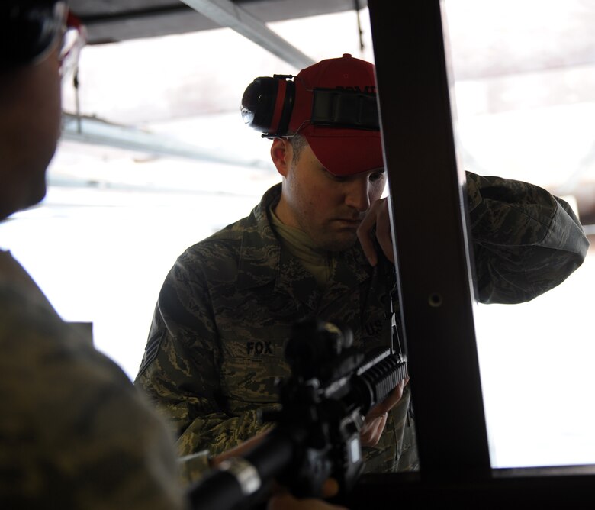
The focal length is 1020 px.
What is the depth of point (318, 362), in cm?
125.9
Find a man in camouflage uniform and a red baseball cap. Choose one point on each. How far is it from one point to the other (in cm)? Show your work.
Man in camouflage uniform: pixel (321, 266), depth ≈ 203.2 cm
Red baseball cap: pixel (340, 107), depth ≈ 191.7 cm
Gap in the image plane ≈ 30.0 cm
Depth gap = 203.2 − 191.7 = 11.5 cm
Distance = √(gap in the image plane² + depth gap²) = √(30.0² + 11.5²) = 32.1 cm
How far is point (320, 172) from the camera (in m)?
1.966
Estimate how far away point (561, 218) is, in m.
2.005
